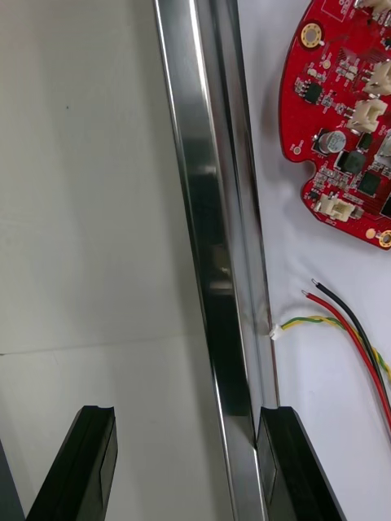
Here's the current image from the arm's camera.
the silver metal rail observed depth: 3.1 inches.
